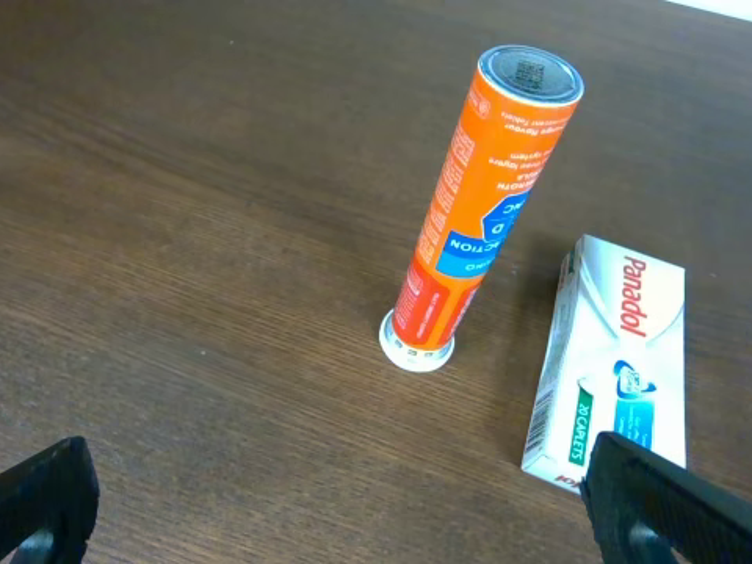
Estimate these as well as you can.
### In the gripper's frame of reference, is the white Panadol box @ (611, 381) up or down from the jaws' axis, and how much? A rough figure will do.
down by 0.05 metres

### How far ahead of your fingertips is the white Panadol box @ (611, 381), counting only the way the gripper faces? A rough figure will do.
0.10 metres

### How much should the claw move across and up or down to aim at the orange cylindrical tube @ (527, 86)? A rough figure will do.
right by 0.05 metres, then up by 0.06 metres

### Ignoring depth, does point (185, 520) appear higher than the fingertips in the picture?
no

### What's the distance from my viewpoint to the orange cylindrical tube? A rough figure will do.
0.13 metres

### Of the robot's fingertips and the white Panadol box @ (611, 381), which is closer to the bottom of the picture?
the robot's fingertips

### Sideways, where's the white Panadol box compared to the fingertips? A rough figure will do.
right by 0.11 metres

